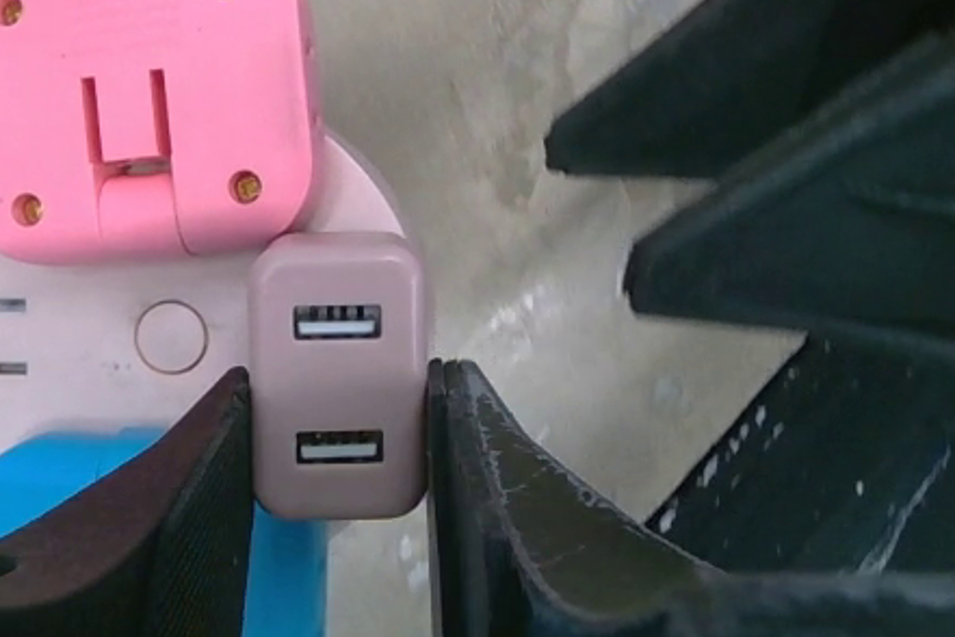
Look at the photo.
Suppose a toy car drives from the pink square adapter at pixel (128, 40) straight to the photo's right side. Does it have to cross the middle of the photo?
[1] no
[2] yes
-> [2]
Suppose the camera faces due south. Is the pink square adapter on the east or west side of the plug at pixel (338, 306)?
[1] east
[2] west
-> [1]
